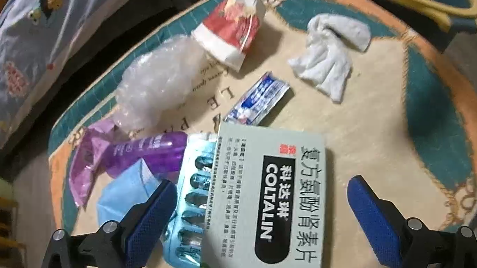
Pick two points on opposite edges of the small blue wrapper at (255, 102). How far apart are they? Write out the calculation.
Actual size ≈ 2.6 cm
Opposite edges: (245, 93), (268, 114)
Apparent size = √((268 - 245)² + (114 - 93)²) = 31 px
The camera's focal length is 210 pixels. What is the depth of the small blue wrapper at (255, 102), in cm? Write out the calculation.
Distance from the camera = focal length × actual size / apparent size = 210 × 2.6 / 31 = 17.6 cm
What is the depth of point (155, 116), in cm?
17.6
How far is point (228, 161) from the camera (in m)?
0.12
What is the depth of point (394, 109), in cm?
15.3
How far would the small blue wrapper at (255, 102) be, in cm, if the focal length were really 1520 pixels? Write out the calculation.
Distance from the camera = focal length × actual size / apparent size = 1520 × 2.6 / 31 = 127.5 cm
